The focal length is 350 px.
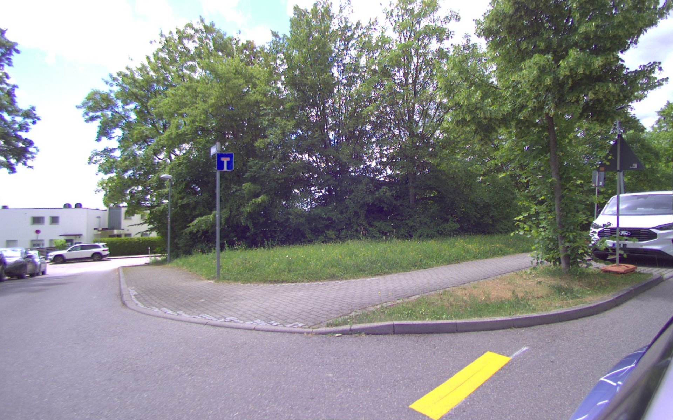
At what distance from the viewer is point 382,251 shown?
29.6 ft

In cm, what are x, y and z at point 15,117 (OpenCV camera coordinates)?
(-1467, -397, 1613)

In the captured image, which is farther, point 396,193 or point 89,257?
point 89,257

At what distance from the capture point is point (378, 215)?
1758cm

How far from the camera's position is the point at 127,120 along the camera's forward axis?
22336mm

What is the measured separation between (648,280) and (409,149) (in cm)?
1096

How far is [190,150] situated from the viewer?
1677 centimetres

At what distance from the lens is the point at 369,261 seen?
8440mm

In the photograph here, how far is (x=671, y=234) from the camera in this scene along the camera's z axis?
8477mm

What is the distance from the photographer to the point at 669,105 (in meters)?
30.1

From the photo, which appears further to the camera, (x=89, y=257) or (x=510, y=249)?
(x=89, y=257)

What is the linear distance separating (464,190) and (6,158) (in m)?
22.6

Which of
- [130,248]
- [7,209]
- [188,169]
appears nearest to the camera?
[188,169]

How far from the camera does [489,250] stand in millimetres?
10868

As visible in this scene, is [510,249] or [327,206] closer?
[510,249]

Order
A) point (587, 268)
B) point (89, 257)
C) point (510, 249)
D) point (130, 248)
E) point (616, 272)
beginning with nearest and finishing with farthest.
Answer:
1. point (616, 272)
2. point (587, 268)
3. point (510, 249)
4. point (89, 257)
5. point (130, 248)

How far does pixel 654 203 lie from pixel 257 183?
14.8m

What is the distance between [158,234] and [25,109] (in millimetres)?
8864

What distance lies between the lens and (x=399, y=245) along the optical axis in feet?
33.8

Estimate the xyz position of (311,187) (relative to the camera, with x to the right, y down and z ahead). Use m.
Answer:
(-1.03, -0.91, 17.17)

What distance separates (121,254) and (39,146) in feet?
80.8

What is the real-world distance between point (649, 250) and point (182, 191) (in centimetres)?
1749

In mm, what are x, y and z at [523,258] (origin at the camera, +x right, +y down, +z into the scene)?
(5417, 1429, 9865)
